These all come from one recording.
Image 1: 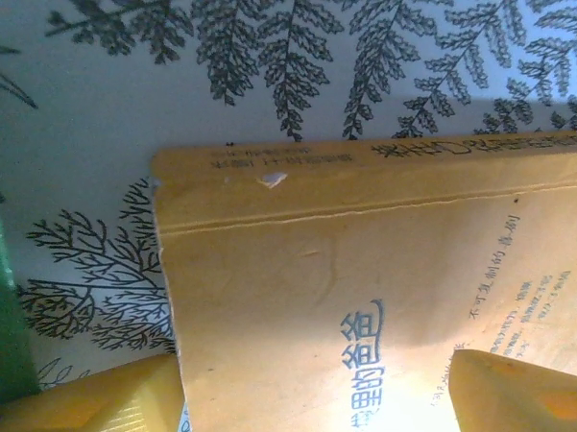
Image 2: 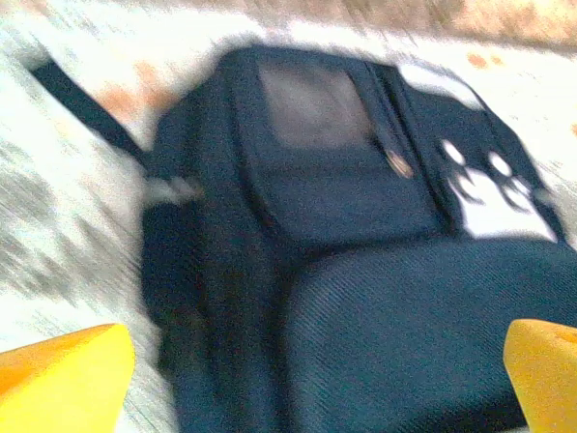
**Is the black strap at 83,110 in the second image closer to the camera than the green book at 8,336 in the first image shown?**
no

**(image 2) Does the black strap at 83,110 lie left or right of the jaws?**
left

